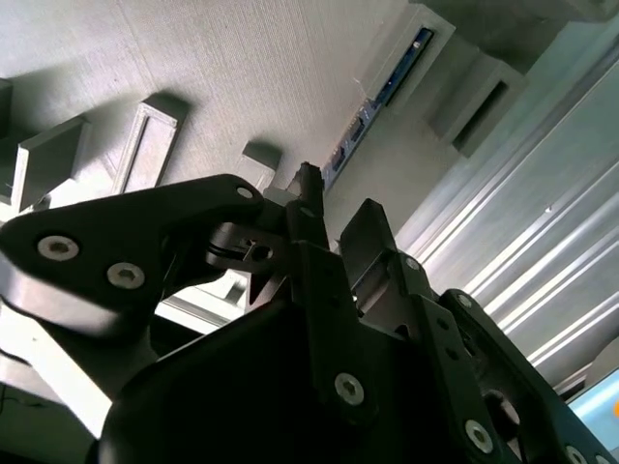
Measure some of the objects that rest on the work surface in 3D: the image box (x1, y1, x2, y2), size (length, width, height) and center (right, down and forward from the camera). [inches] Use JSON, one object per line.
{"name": "gray plastic slot holder", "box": [355, 3, 456, 111], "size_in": [1.4, 0.7, 1.1], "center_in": [1.3, -2.7, 5.8]}
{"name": "gray rectangular block", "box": [428, 52, 526, 157], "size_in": [1.3, 0.7, 1.1], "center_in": [2.6, -2.1, 6.2]}

